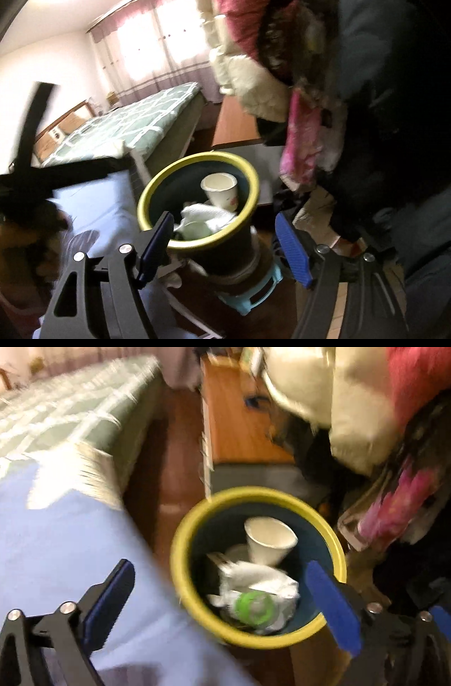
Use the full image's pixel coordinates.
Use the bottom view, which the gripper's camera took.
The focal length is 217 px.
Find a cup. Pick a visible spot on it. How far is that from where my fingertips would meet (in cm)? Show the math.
Where the fingertips would meet: pixel (218, 559), depth ~ 13.1 cm
Cup: pixel (269, 541), depth ~ 33.5 cm
Ahead = object depth - fingertip depth = 33.5 - 13.1 = 20.4 cm
Right of the fingertips ~ 8.2 cm
Down from the fingertips ~ 2.5 cm
Straight-line distance = sqrt(ahead**2 + right**2 + down**2) = sqrt(20.4**2 + 8.2**2 + 2.5**2) = 22.1 cm
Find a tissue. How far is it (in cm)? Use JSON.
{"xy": [265, 581], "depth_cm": 32.3}
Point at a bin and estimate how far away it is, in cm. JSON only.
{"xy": [184, 531], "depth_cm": 27.6}
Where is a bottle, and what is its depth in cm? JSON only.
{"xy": [253, 605], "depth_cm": 27.6}
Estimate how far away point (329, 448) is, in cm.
36.4
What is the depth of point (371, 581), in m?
0.35
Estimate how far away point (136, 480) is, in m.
1.48
